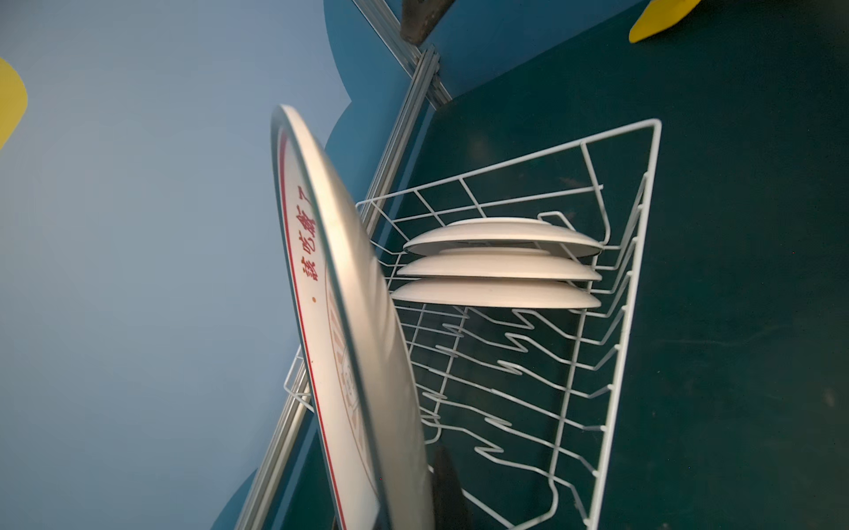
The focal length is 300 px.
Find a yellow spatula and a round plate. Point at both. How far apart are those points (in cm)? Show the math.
Yellow spatula: at (650, 26), depth ≈ 40.1 cm
Round plate: at (479, 262), depth ≈ 22.7 cm
Offset in the image plane ≈ 41.3 cm
Depth offset = 40.1 - 22.7 = 17.4 cm
Straight-line distance = √(offset in the image plane² + depth offset²) = √(41.3² + 17.4²) = 44.8 cm
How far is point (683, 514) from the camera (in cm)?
22.6
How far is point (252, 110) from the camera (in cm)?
47.2
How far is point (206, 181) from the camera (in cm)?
43.7
